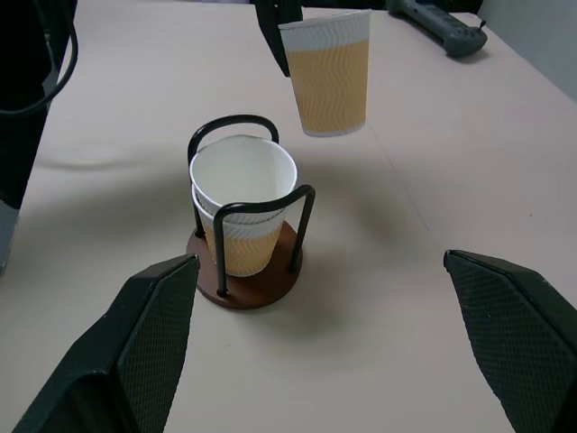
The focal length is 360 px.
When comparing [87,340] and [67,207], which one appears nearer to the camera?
[87,340]

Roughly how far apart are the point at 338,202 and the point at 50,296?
0.901 feet

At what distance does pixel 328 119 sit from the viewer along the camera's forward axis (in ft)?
0.918

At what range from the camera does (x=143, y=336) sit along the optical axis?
0.218ft

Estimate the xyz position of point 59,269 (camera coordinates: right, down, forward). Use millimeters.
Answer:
(-188, 44, 293)

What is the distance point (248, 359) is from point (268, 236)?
0.094m

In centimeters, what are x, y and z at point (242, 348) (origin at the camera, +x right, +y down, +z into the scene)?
(-3.2, 10.0, 26.9)

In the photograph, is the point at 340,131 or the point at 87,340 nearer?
the point at 87,340

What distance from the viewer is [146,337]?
0.067 m

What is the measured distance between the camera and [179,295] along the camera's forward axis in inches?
3.41

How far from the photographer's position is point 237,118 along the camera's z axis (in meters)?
0.249

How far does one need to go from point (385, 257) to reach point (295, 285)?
0.316 ft

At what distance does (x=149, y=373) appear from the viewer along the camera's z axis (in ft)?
0.221

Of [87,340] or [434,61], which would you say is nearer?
[87,340]

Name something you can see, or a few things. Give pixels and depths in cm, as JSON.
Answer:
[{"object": "paper cup", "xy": [329, 76], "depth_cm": 25.6}]

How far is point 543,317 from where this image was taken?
66mm

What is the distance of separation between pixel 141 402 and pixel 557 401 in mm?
74

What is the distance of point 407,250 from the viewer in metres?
0.353
